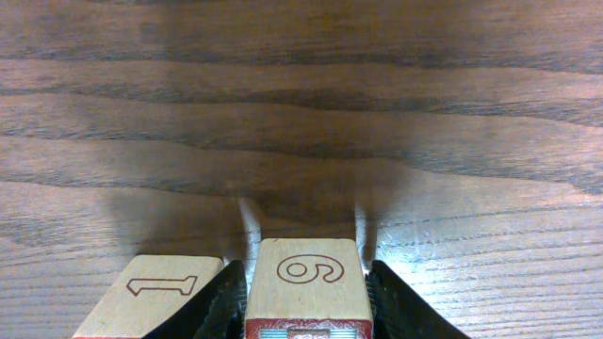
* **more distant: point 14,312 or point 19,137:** point 14,312
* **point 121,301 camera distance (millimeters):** 80
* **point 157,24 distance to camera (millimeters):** 72
